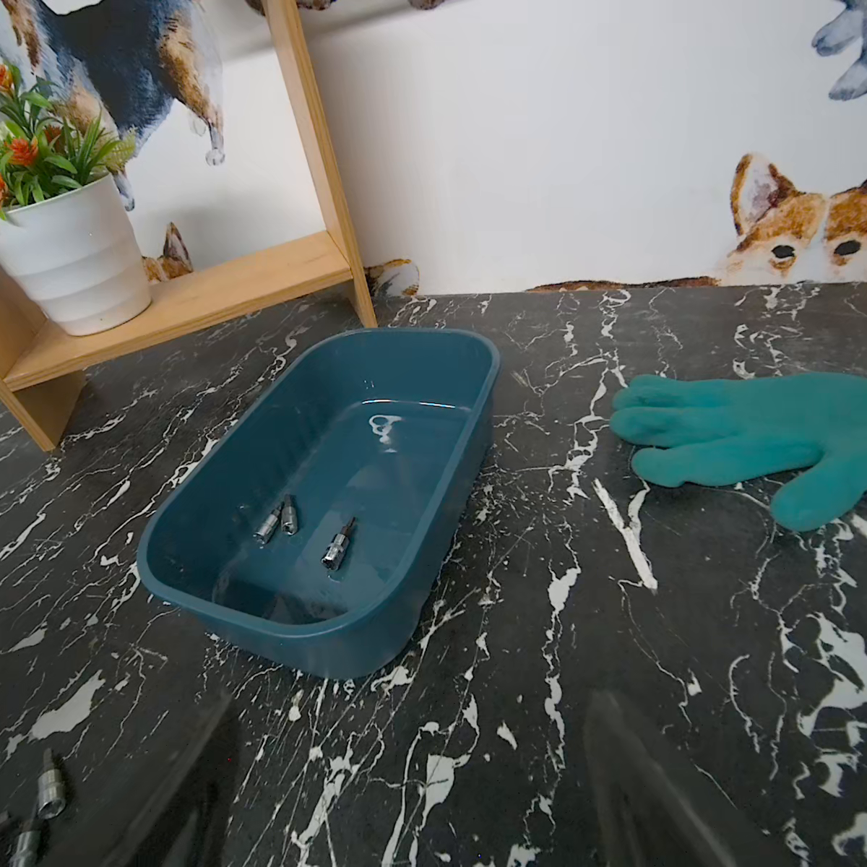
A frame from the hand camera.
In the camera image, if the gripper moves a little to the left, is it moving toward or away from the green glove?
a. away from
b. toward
a
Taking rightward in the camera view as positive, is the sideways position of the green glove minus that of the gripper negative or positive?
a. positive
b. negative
a
